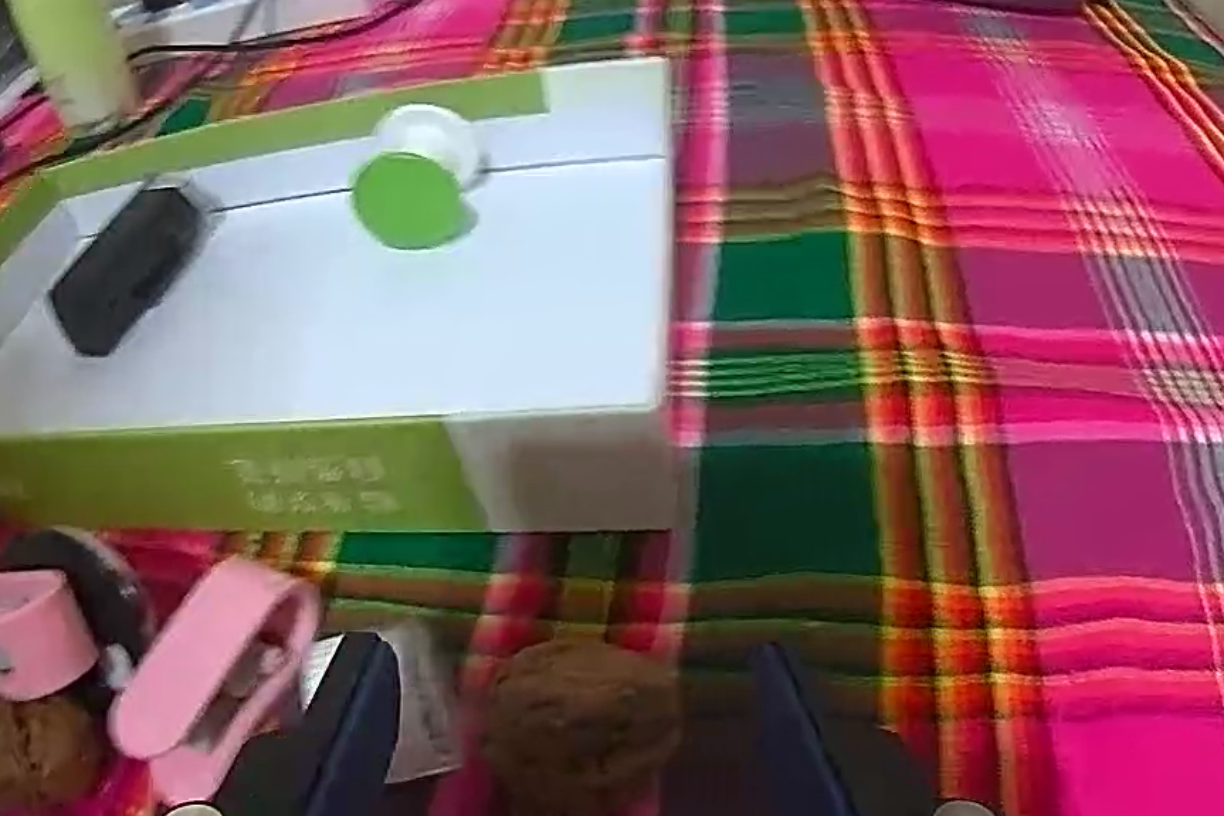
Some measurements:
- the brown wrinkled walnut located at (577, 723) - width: 2.9 centimetres
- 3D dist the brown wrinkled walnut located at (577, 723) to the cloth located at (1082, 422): 13.0 centimetres
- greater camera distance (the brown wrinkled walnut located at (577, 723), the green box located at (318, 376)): the green box
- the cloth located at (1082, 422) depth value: 17.1 centimetres
